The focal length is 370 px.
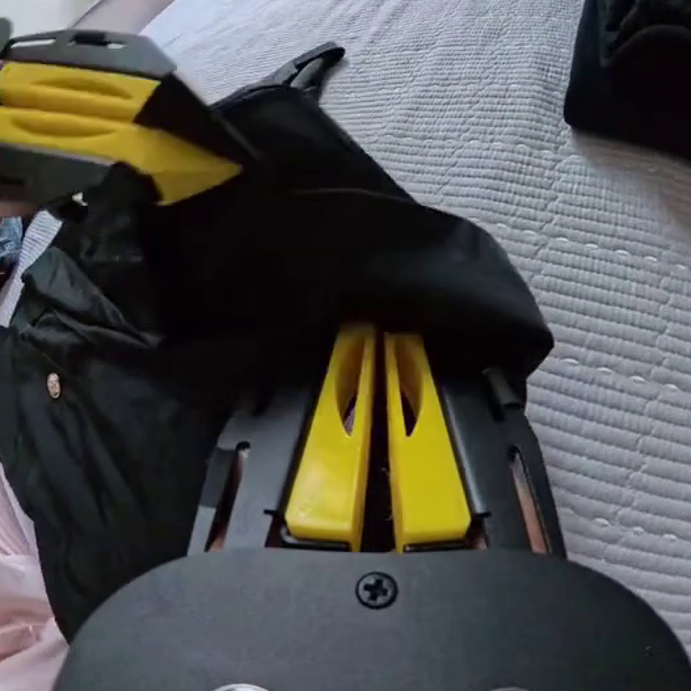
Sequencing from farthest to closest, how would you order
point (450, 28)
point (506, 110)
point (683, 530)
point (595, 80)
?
point (450, 28) > point (506, 110) > point (595, 80) > point (683, 530)

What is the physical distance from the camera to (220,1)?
2.375 feet

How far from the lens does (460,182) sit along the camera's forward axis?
0.218 m

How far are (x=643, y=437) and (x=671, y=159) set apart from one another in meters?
0.180

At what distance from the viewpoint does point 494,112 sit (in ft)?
0.738

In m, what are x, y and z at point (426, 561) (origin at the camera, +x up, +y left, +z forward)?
(-0.033, -0.011, 0.050)

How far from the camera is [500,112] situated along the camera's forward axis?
0.223m

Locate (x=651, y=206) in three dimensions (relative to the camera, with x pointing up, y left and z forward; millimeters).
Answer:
(78, -179, 159)

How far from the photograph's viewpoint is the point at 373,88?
0.963ft

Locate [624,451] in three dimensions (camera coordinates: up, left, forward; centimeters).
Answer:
(-5.3, -12.7, 13.7)

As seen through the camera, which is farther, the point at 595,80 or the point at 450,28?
the point at 450,28

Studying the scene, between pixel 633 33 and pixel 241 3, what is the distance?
3.028 ft

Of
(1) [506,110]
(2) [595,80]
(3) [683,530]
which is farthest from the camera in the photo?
(1) [506,110]

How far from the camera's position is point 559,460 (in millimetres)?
151

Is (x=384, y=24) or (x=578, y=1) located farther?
(x=384, y=24)

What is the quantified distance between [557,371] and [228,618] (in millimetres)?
171

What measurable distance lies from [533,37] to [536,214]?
0.216 m

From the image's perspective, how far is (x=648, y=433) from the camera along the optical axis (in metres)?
0.134

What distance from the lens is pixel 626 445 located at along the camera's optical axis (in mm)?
138

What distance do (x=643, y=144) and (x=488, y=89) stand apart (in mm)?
131

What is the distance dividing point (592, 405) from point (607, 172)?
147 mm

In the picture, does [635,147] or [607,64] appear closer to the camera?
[607,64]

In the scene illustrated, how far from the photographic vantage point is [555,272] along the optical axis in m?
0.176
